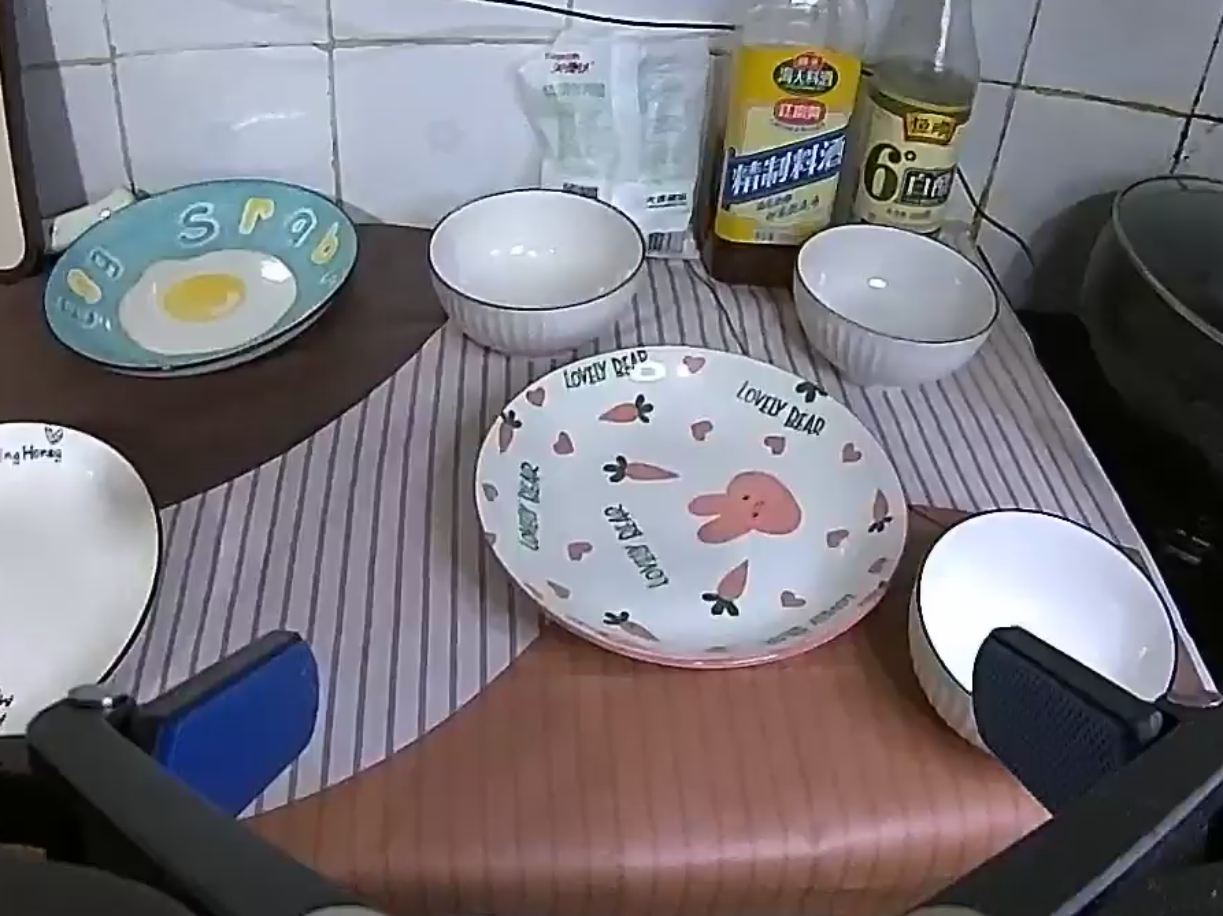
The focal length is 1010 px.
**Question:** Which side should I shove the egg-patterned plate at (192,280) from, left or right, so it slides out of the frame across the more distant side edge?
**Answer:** left

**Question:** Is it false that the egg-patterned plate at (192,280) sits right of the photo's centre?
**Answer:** yes

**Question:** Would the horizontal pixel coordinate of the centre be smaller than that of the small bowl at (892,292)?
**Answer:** yes

